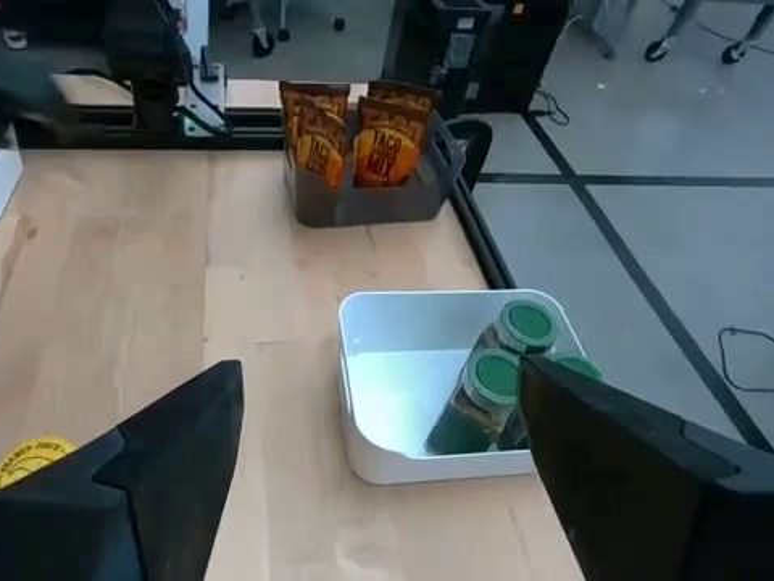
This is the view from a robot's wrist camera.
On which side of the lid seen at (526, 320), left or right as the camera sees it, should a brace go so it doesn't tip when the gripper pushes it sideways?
right
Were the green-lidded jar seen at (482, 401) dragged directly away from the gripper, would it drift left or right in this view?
right
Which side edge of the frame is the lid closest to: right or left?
right
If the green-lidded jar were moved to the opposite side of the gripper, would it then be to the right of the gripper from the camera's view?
no
